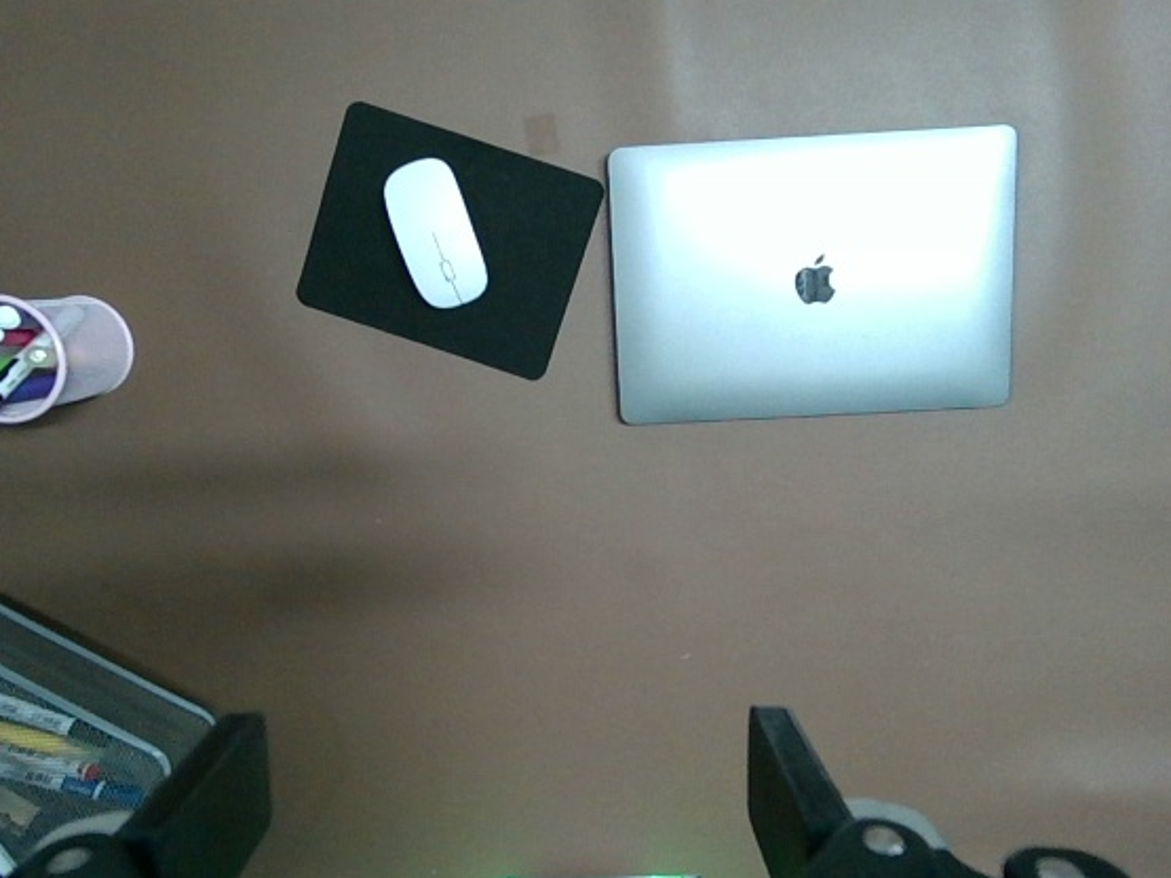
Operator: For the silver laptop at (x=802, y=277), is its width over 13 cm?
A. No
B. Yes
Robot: B
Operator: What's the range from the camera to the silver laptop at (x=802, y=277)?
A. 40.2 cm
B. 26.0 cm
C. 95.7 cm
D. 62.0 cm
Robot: D
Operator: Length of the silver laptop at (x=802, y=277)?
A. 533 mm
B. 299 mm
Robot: B
